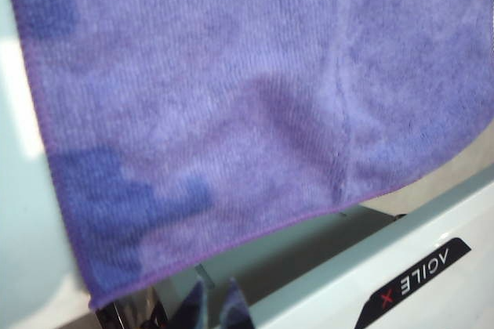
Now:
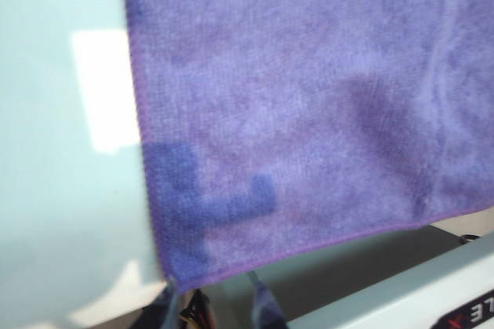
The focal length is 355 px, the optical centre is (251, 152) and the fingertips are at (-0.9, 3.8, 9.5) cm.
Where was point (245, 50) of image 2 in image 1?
[147, 56]
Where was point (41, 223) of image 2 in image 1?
out of view
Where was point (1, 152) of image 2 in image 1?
out of view
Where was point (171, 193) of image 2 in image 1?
[85, 204]
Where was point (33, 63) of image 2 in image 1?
out of view
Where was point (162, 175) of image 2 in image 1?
[73, 186]
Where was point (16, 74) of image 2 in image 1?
out of view
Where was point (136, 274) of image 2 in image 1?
[70, 285]
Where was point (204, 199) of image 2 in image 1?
[121, 207]
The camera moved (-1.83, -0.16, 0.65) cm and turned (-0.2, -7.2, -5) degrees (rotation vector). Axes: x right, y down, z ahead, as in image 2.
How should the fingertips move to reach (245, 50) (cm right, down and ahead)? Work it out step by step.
Same point in image 1: (147, 56)
Lens distortion: small
With the camera's turn undone = (147, 56) rotated by (0.2, 7.2, 5) degrees = (202, 51)
Parallax in x = 202 - 245 = -43 px
Pixels from centre = 202 - 251 = -49 px
Depth = (focal length * move right - pixels from centre * move ahead) / parallax = (355 * (-1.83) - (-49) * 0.65) / (-43) = (-649.65 - (-31.85)) / (-43) = -617.8 / (-43) = 14.4 cm
Right of the camera = (x - centre x) * depth / focal length = (245 - 251) * 14.4 / 355 = -0.2 cm
Down from the camera = (y - centre y) * depth / focal length = (50 - 152) * 14.4 / 355 = -4.1 cm
From the fingertips = (right, down, depth) - fingertips = (-0.2, -4.1, 14.4) - (-0.9, 3.8, 9.5) = (0.7, -7.9, 4.9) cm
Between the fingers? no
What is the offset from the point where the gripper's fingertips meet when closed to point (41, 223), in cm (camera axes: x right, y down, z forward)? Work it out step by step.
Same point in image 1: out of view, so can't triangulate
Estimated depth ~ 13.7 cm
Right of the camera = (x - centre x) * depth / focal length = (41 - 251) * 13.7 / 355 = -8.1 cm
Down from the camera = (y - centre y) * depth / focal length = (223 - 152) * 13.7 / 355 = 2.7 cm
From the fingertips = (right, down, depth) - fingertips = (-8.1, 2.7, 13.7) - (-0.9, 3.8, 9.5) = (-7.2, -1.1, 4.2) cm
Between the fingers? no
